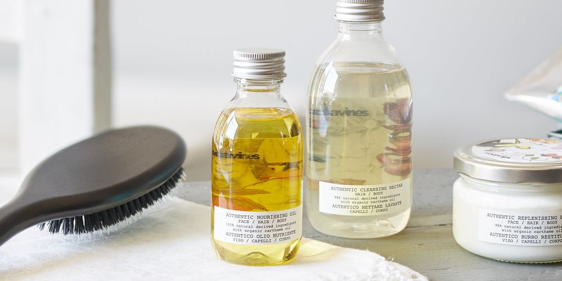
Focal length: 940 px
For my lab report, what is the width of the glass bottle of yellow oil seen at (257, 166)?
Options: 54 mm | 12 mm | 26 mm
54 mm
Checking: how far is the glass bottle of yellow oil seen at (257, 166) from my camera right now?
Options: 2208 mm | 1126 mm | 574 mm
574 mm
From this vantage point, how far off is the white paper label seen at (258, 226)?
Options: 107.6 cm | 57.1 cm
57.1 cm
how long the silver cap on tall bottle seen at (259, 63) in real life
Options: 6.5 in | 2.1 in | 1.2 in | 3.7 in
1.2 in
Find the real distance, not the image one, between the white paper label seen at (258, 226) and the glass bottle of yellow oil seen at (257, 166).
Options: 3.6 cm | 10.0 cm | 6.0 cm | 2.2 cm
3.6 cm
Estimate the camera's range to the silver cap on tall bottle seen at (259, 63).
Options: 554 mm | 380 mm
554 mm
